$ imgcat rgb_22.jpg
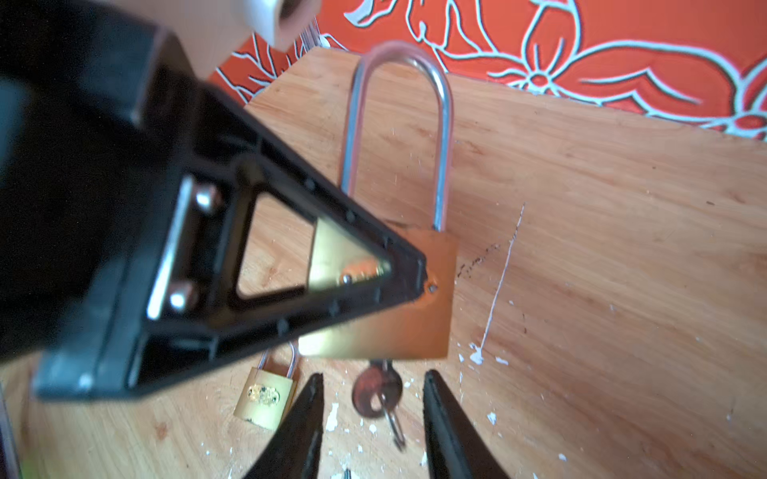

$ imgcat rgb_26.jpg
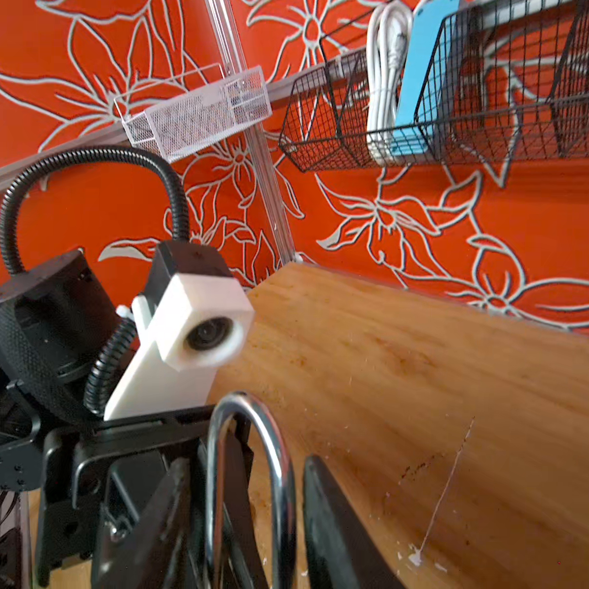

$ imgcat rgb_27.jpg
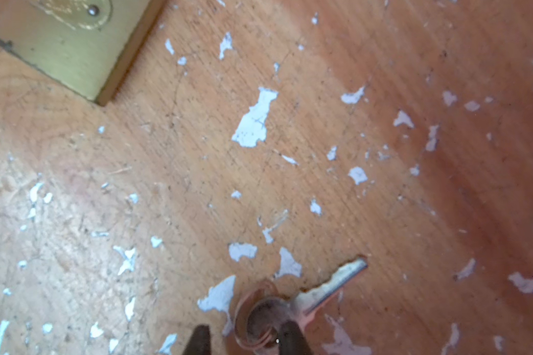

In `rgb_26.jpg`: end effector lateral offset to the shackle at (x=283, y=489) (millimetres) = right 10
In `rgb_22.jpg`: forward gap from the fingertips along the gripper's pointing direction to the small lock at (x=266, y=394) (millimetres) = 98
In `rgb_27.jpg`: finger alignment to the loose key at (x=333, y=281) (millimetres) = right 30; up 0
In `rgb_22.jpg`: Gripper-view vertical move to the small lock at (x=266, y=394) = down
